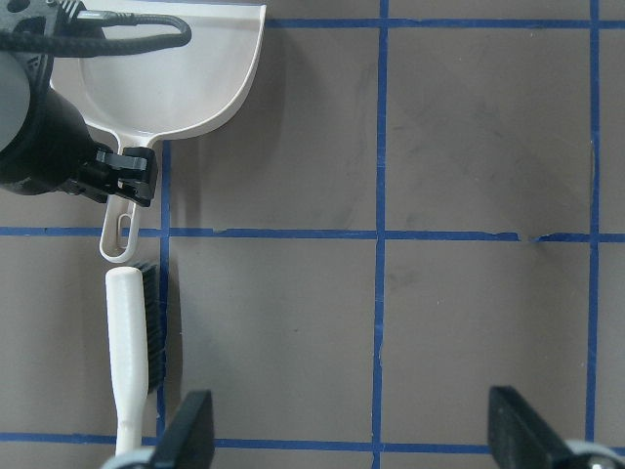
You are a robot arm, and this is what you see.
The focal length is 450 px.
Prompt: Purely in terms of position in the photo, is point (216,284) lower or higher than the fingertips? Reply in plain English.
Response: Point (216,284) is higher in the photo.

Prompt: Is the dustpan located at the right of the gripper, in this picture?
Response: No.

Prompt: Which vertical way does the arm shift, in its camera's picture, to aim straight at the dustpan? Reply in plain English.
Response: To point straight at the dustpan, the robot's hand shifts in its camera picture up.

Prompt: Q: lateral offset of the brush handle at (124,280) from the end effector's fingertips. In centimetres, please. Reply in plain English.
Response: The TCP must translate sideways to align with the brush handle at (124,280), by 20.5 cm left.

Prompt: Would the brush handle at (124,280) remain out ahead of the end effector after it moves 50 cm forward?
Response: No.

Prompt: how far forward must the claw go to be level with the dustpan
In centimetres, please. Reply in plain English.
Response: In the gripper's forward direction, the gap from the tips to the dustpan measures 37.0 cm.

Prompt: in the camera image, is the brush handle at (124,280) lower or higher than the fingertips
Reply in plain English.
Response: In the camera image, the brush handle at (124,280) appears higher than the fingertips.

